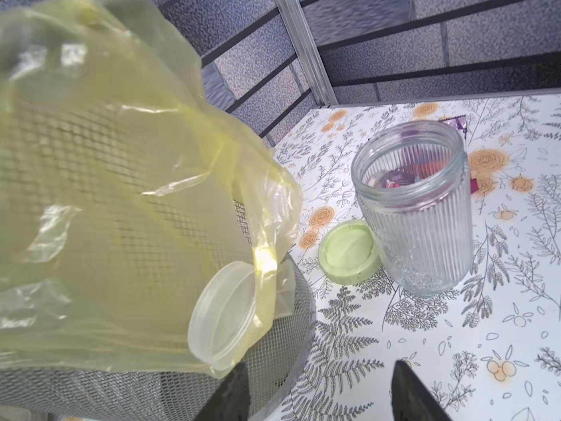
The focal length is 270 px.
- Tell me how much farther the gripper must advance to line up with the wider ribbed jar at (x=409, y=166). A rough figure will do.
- 6 in.
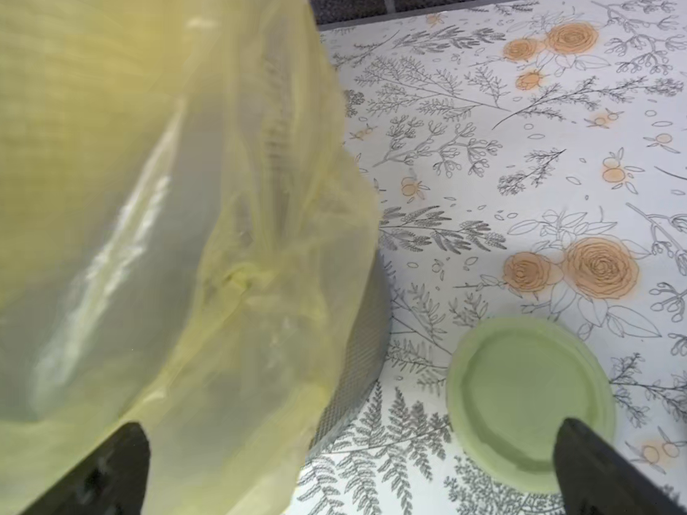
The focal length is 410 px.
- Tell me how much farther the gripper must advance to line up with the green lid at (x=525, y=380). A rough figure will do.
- 4 in.
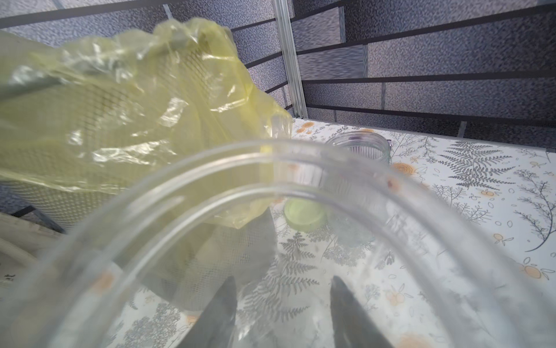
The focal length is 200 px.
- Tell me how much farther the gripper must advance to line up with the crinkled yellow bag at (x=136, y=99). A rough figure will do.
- 2 in.
